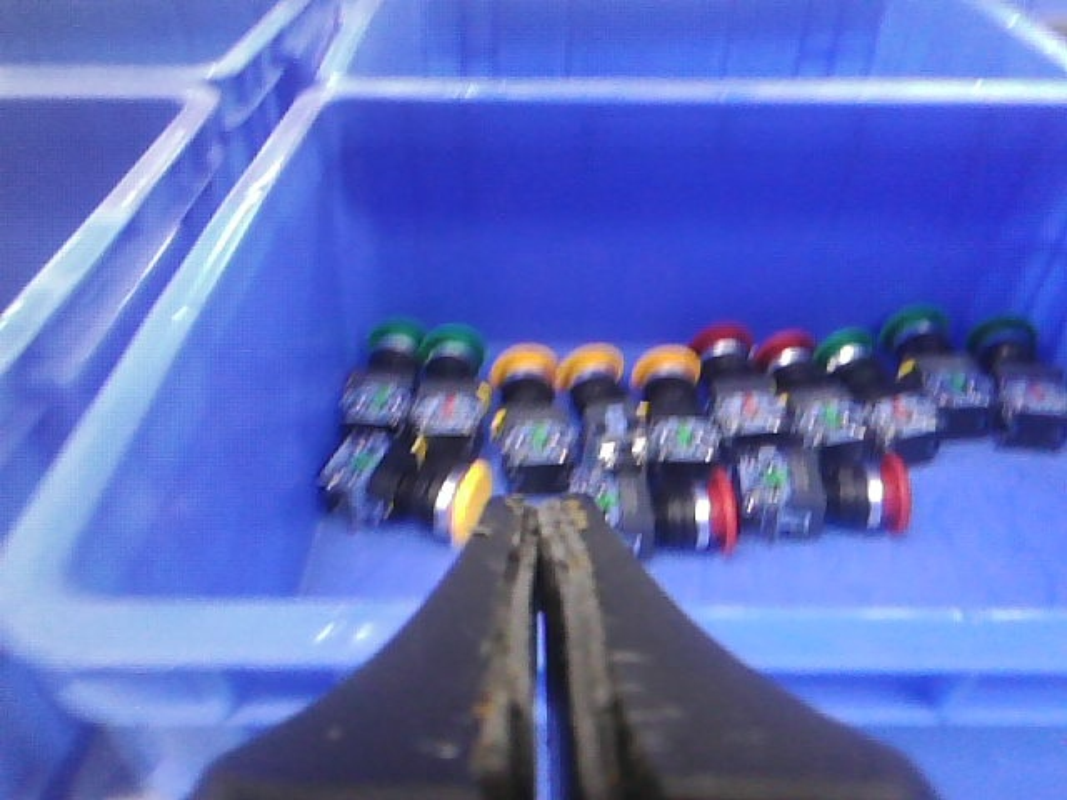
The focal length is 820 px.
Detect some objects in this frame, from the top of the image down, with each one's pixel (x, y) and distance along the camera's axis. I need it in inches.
- blue plastic bin: [472, 39], 26.1 in
- blue plastic bin: [259, 54], 18.8 in
- blue plastic bin: [179, 579], 9.7 in

